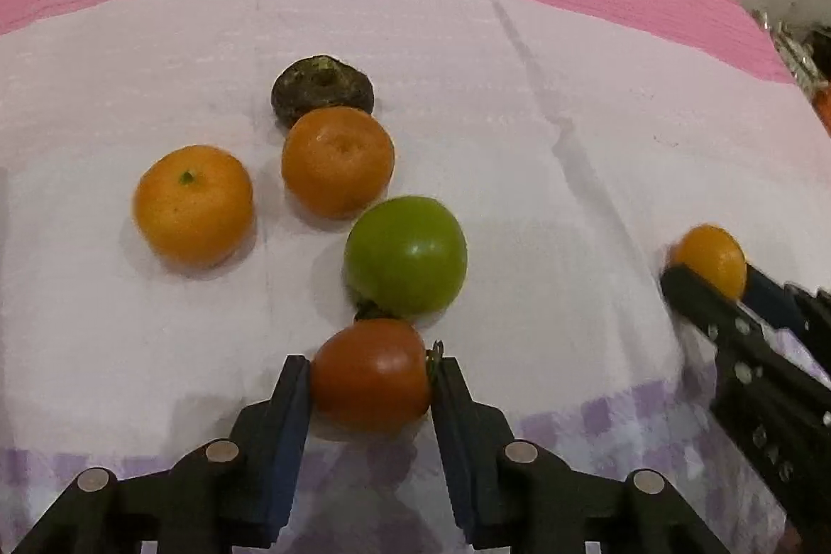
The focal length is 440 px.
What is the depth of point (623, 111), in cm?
20.5
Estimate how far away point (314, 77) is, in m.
0.153
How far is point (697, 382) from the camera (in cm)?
14.0
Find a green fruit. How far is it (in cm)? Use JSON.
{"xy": [406, 253], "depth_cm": 11.8}
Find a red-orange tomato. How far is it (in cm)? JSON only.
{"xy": [370, 377], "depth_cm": 10.8}
